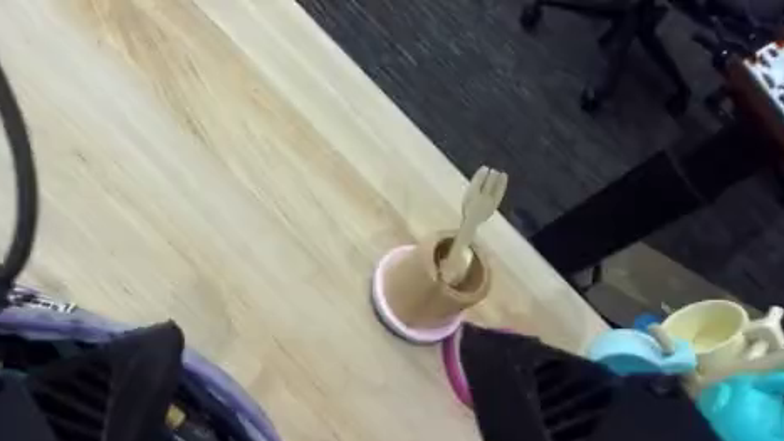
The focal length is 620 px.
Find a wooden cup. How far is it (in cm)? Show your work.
Location: (425, 300)
Edges: (415, 248), (458, 312)
Span in pixels = √((458 − 415)² + (312 − 248)²) = 77 px
Physical span ≈ 5.4 cm
Depth = focal length × physical span ÷ span in pixels = 620 × 5.4 ÷ 77 = 43.5 cm
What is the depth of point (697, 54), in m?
2.358
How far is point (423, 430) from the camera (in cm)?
45.3
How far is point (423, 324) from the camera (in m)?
0.459
